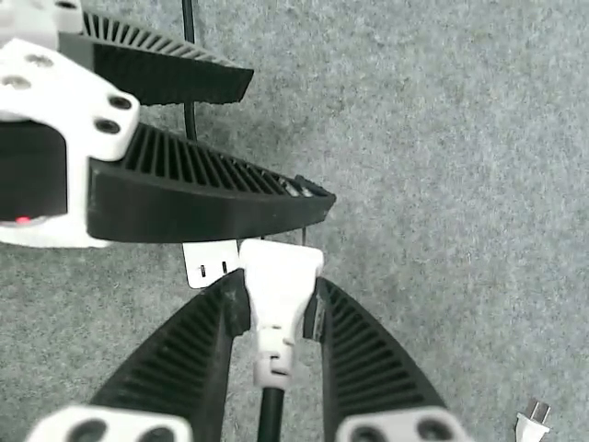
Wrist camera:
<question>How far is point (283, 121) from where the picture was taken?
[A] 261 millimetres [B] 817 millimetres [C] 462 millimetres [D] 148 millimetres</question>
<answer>A</answer>
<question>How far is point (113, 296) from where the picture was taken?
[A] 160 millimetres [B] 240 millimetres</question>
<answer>B</answer>
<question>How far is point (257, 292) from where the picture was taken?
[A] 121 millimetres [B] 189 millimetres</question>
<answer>A</answer>
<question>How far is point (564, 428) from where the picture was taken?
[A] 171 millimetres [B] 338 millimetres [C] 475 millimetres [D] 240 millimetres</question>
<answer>B</answer>
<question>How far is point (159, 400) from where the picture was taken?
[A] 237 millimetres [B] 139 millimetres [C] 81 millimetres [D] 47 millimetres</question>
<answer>C</answer>
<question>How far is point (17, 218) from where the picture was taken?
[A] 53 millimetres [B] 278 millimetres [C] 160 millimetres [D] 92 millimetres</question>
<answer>D</answer>
